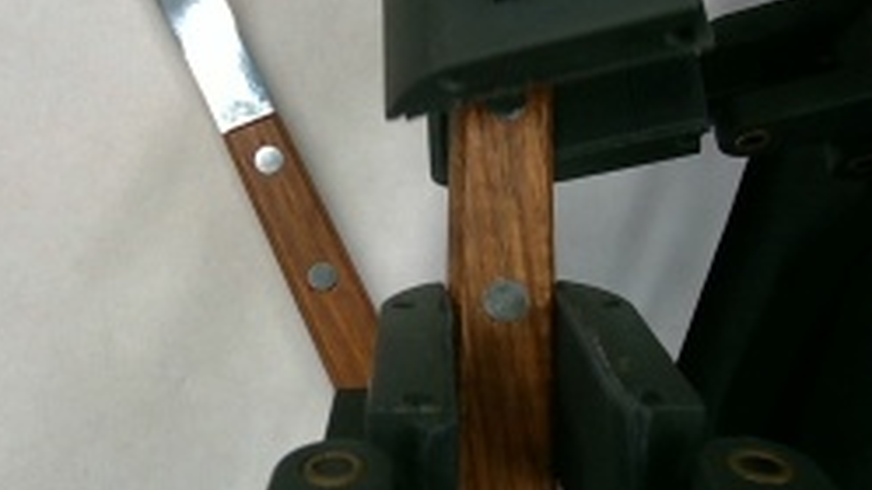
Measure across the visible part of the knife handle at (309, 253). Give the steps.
True span ≈ 1.2 cm
Endpoints: (283, 265), (337, 241)
Span in the image = √((337 − 283)² + (265 − 241)²) = 59 px
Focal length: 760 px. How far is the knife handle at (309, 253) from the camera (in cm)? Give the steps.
Depth = focal length × true span ÷ span in the image = 760 × 1.2 ÷ 59 = 15.5 cm
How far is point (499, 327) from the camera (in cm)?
8.5
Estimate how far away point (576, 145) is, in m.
0.10
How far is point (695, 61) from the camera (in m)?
0.10
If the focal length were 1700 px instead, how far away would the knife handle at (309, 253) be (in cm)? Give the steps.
Depth = focal length × true span ÷ span in the image = 1700 × 1.2 ÷ 59 = 34.6 cm
